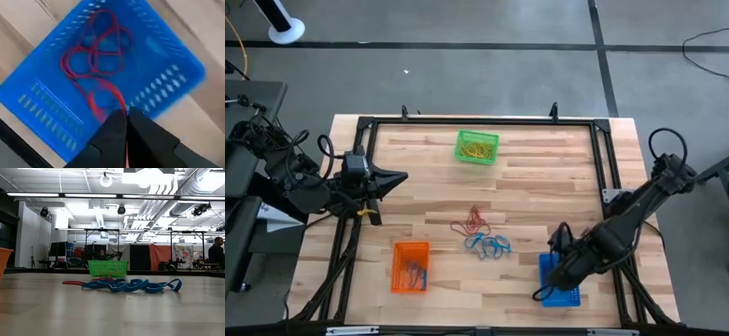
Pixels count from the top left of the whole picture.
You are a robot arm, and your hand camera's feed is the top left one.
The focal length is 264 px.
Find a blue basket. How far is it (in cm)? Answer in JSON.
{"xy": [42, 103], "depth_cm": 27.3}
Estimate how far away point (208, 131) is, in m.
0.295
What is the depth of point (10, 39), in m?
0.281
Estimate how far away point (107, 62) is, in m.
0.279
